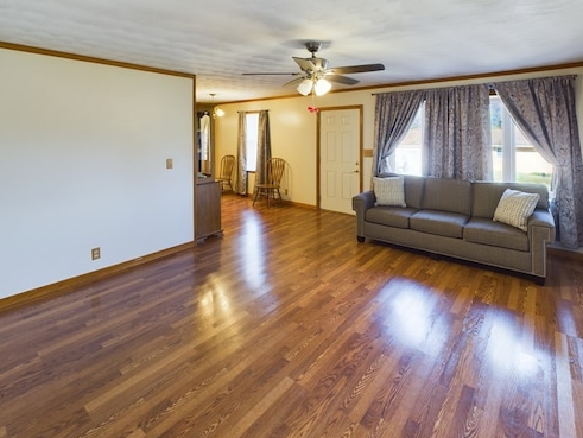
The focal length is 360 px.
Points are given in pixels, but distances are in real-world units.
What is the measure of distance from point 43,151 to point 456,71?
4763 mm

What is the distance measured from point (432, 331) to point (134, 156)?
3.62 metres

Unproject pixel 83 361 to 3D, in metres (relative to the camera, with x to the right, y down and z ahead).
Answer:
(-1.39, 0.95, 2.38)

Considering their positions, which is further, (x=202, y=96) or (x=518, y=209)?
(x=202, y=96)

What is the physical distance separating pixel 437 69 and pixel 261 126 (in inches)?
165

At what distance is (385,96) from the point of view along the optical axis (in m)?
5.79

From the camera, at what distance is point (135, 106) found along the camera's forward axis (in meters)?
4.17

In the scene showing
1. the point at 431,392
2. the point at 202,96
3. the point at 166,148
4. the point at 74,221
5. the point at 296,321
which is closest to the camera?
the point at 431,392

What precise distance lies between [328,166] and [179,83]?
320 centimetres

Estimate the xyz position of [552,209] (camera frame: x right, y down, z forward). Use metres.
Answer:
(3.13, -0.11, 4.25)

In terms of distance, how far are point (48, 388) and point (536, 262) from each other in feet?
13.6

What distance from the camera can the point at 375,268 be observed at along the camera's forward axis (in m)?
4.03

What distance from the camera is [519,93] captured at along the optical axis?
14.5ft

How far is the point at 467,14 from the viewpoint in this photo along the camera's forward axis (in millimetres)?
2613

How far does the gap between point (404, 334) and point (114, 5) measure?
3.02 metres

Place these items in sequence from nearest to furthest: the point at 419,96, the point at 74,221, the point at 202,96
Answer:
the point at 74,221
the point at 419,96
the point at 202,96

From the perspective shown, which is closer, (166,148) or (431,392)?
(431,392)

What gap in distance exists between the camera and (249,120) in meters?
8.41

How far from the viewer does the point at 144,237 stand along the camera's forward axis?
438cm

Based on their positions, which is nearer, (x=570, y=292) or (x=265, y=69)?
(x=570, y=292)

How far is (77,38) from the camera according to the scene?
10.2ft

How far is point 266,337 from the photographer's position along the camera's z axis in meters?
2.62

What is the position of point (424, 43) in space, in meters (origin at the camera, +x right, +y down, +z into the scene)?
(1.23, -1.61, 3.36)
